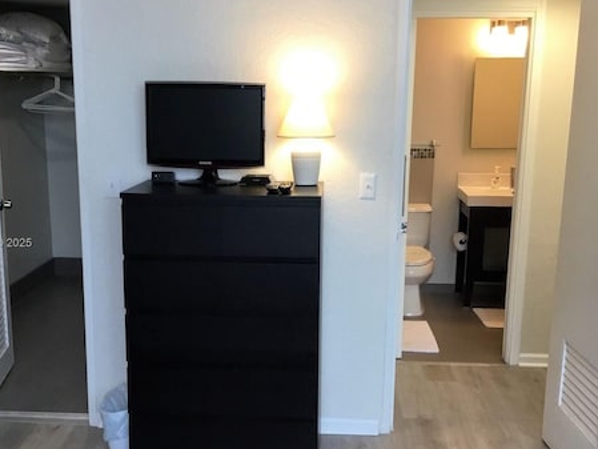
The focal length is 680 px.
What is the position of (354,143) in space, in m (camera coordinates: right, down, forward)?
(0.24, -0.35, 2.95)

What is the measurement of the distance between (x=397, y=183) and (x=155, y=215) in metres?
1.07

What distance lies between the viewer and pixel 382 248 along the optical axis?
302 centimetres

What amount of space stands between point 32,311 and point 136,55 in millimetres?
2630

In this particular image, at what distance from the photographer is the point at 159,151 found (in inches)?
113

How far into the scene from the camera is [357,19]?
286 cm

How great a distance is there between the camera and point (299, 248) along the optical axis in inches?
102

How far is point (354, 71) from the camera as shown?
290 cm

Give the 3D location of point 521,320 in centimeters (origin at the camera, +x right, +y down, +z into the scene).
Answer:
(128, 55, 393)

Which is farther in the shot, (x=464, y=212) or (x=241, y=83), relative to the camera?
(x=464, y=212)

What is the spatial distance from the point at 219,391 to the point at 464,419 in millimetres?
1328

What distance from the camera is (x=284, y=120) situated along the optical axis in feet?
9.38

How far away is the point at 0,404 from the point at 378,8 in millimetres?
2630

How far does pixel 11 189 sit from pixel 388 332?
319 centimetres

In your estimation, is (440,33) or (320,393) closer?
(320,393)

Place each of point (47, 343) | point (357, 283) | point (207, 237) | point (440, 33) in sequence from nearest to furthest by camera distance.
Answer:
point (207, 237) → point (357, 283) → point (47, 343) → point (440, 33)

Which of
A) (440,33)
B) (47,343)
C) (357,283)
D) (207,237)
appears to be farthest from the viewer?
(440,33)

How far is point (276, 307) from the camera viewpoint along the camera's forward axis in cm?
265

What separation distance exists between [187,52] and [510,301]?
229 centimetres

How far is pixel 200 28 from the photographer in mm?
2883

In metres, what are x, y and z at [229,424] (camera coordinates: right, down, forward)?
(-0.28, 0.81, 2.74)

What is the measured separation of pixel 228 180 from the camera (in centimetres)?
296

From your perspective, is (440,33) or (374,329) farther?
(440,33)
